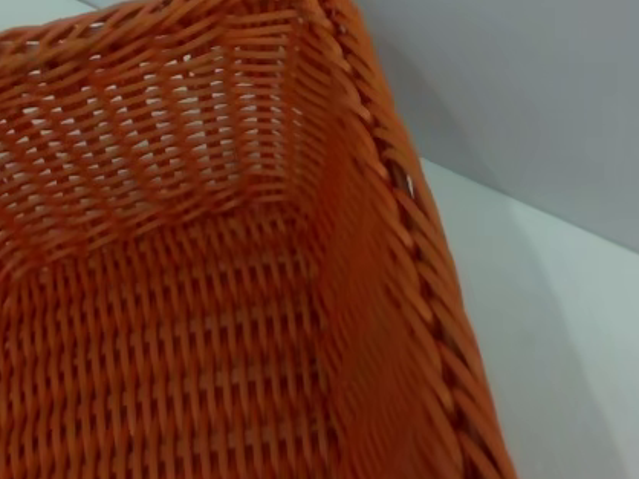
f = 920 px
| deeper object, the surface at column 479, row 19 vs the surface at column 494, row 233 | The surface at column 494, row 233 |
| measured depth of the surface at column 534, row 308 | 34.3 centimeters |
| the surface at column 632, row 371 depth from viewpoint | 31.9 centimeters |
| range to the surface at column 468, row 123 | 35.3 centimeters |
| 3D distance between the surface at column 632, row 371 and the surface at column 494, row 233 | 7.5 centimeters |
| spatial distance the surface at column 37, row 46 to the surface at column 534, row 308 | 20.6 centimeters |
